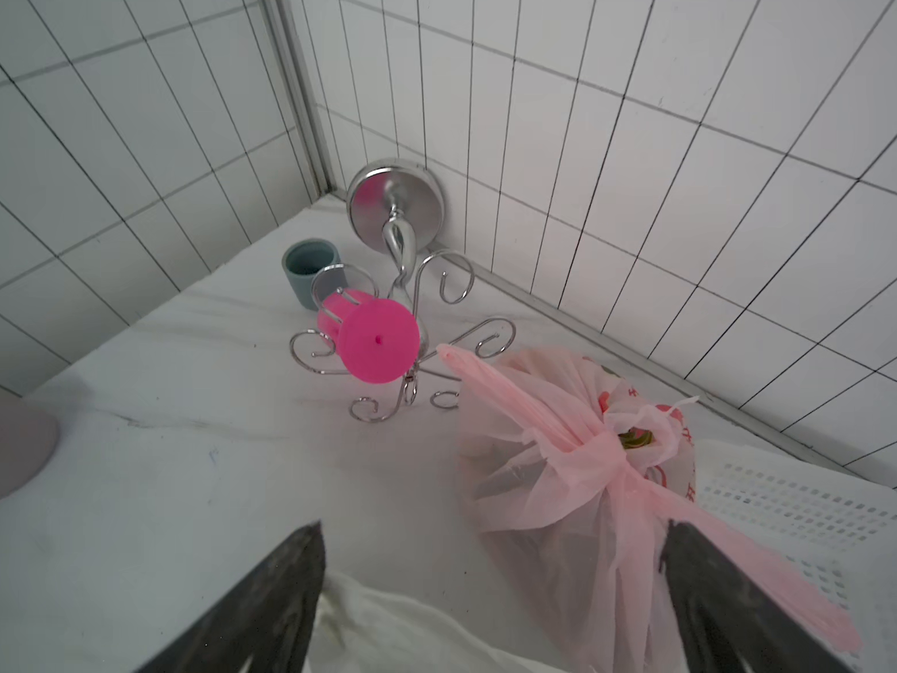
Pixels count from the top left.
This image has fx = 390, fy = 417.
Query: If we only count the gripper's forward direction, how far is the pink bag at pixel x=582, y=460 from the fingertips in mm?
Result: Depth-wise, along the approach, the pink bag at pixel x=582, y=460 lies in front of the fingers by 144 millimetres.
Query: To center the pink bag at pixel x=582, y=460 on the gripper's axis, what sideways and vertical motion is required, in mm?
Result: The alignment correction needed for the pink bag at pixel x=582, y=460 in the gripper's own frame is 63 millimetres right and 114 millimetres down.
